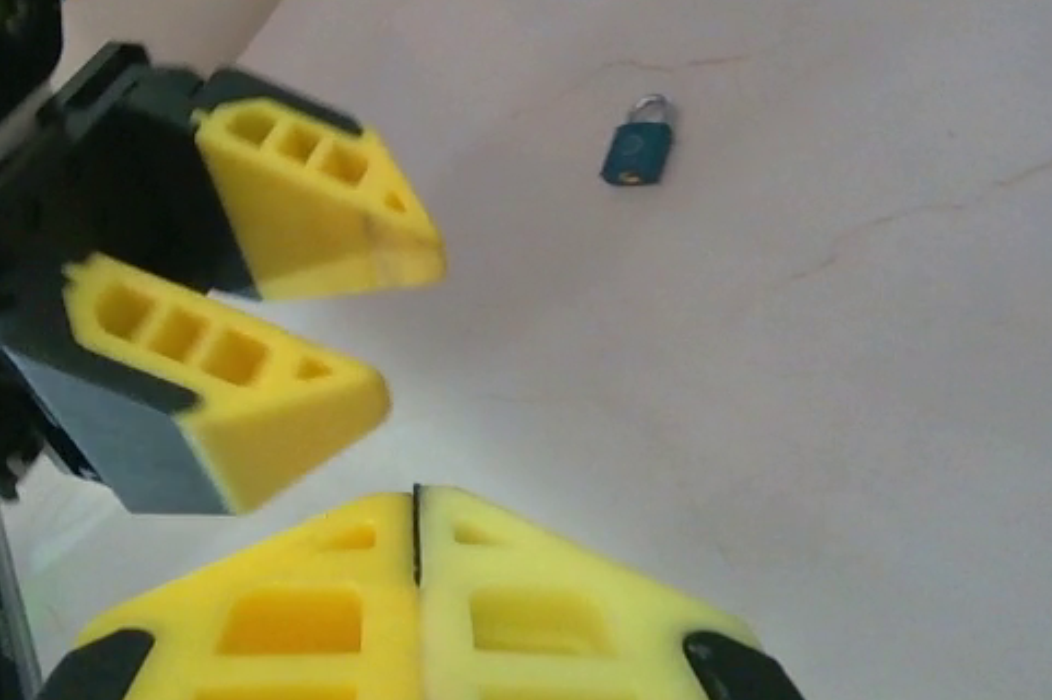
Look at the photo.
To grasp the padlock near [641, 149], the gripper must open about 0.025 meters.
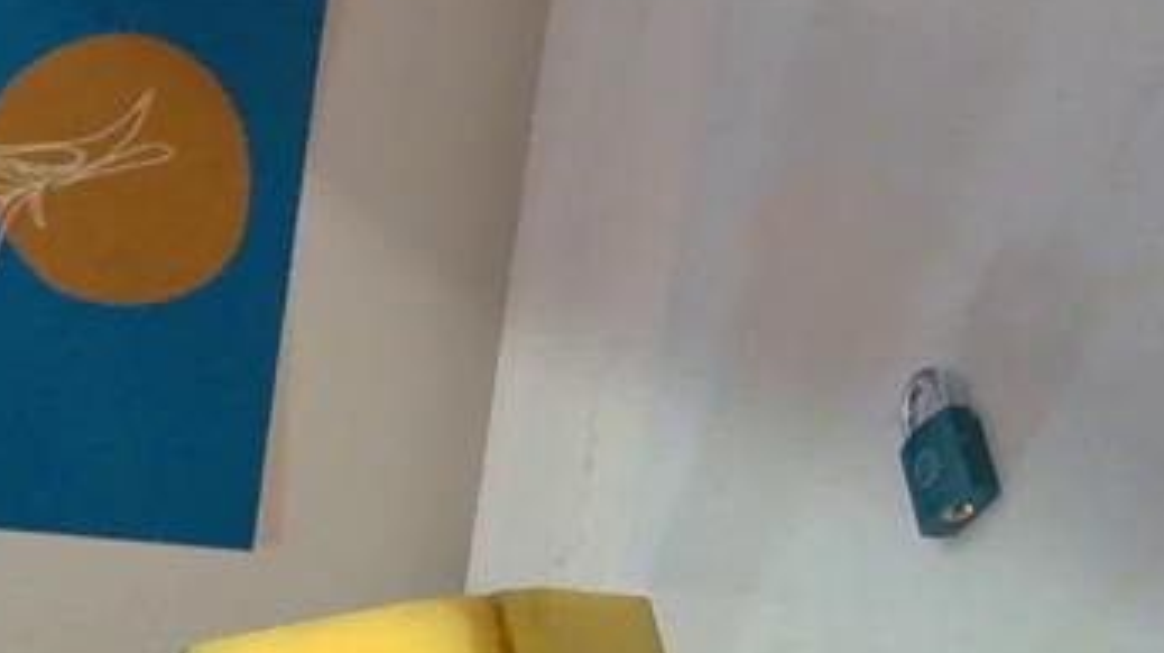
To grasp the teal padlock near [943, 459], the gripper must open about 0.024 meters.
